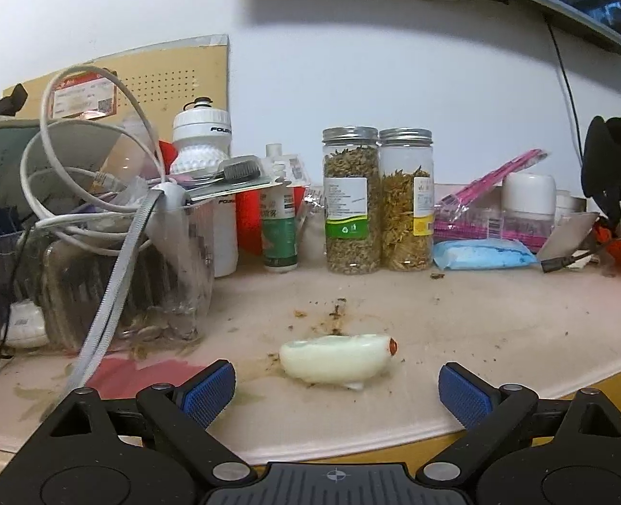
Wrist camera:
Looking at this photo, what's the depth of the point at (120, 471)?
about 53 millimetres
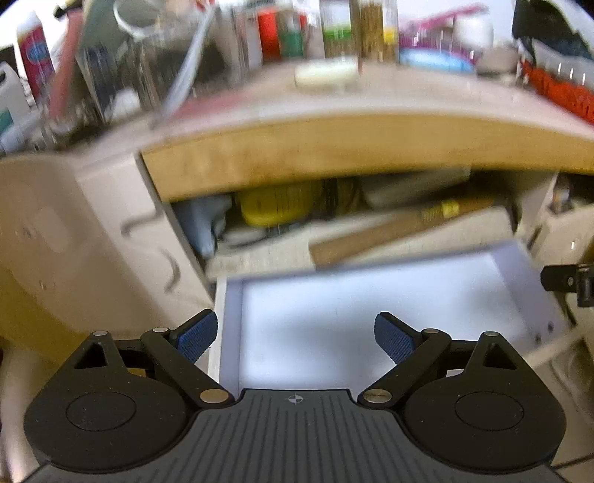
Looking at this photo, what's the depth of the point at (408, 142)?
about 188 millimetres
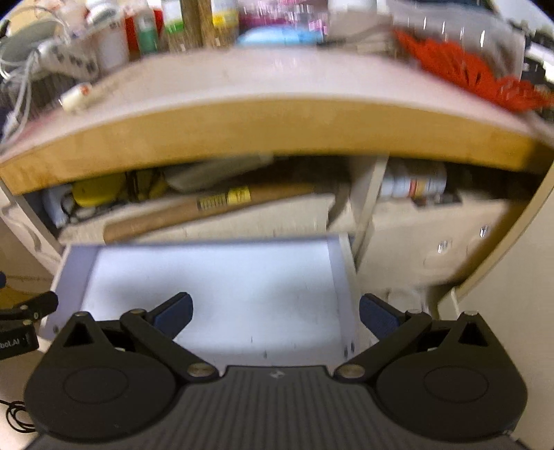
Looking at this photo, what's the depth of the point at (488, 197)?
about 319 millimetres
